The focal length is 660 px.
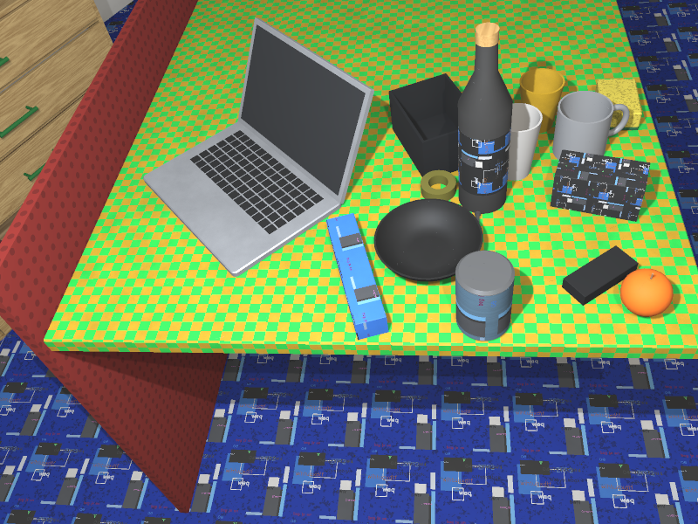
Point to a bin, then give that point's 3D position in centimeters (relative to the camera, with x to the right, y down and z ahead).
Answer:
(430, 121), at (14.9, -25.5, 121.1)

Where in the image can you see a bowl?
(427, 238)

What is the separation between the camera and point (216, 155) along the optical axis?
1213 millimetres

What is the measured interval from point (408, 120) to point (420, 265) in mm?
258

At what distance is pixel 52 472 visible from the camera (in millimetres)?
1649

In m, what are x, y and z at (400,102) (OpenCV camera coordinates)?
(0.090, -0.281, 1.173)

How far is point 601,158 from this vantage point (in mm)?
1003

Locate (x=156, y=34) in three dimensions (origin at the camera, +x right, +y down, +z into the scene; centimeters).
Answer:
(-40.5, -47.8, 139.8)

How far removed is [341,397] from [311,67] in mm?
889

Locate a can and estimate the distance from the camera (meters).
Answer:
(483, 294), 0.822 meters

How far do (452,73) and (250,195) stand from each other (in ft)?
1.570

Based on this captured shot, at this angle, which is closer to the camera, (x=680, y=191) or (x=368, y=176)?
(x=368, y=176)

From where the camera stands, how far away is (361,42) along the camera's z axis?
1.413 m

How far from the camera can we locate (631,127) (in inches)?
44.37

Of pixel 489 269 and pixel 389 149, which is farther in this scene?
pixel 389 149

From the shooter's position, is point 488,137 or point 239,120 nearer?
point 488,137

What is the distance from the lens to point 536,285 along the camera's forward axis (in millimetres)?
952

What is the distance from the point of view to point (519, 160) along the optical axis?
1051mm

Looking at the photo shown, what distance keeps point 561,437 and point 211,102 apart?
3.531 ft

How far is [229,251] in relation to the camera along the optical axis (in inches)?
41.58
